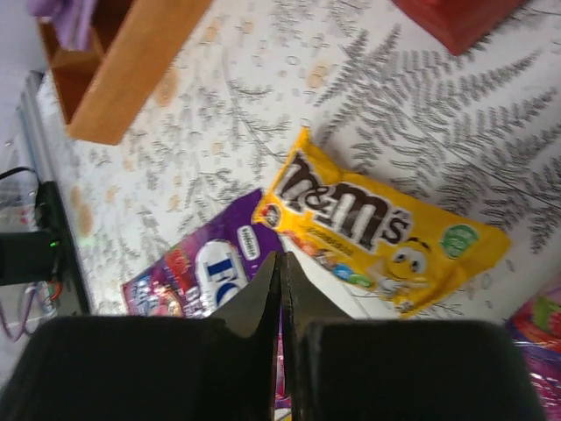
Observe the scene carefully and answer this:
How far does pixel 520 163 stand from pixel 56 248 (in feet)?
1.536

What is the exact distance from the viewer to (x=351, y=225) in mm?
164

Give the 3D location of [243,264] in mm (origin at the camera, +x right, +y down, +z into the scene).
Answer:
(-27, 33, 227)

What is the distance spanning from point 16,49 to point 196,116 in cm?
42.0

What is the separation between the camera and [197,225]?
0.275 meters

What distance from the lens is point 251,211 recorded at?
0.760ft

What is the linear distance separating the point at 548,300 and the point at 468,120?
83 mm

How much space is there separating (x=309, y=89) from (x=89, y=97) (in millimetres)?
202

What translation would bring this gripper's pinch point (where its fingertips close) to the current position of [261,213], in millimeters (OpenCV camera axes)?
(-11, -19, 41)

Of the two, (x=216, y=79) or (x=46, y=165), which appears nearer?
(x=216, y=79)

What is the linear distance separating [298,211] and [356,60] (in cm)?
9.4

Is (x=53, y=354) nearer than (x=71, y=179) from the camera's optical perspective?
Yes

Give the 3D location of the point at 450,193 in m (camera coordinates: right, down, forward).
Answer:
(0.080, -0.010, 0.162)

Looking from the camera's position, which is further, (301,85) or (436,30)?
(301,85)

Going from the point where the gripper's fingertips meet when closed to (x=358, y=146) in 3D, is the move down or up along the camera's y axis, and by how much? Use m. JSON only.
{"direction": "up", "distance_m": 0.056}

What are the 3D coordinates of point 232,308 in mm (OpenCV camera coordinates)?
(-12, 23, 83)

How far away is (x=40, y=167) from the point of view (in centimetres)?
49.1

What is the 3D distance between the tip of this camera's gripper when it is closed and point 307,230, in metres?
0.030

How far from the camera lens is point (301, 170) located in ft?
0.593

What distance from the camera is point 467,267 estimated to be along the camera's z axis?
0.462ft

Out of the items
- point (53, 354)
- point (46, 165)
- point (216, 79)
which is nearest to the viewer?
point (53, 354)

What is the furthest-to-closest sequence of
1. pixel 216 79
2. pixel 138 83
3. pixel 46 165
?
pixel 46 165 → pixel 138 83 → pixel 216 79

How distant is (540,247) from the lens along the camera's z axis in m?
0.141

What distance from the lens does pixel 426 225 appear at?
150mm

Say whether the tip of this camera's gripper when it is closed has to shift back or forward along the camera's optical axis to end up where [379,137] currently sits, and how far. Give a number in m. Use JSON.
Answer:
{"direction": "forward", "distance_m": 0.035}

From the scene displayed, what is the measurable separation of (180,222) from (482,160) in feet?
0.741

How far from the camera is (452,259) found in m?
0.143
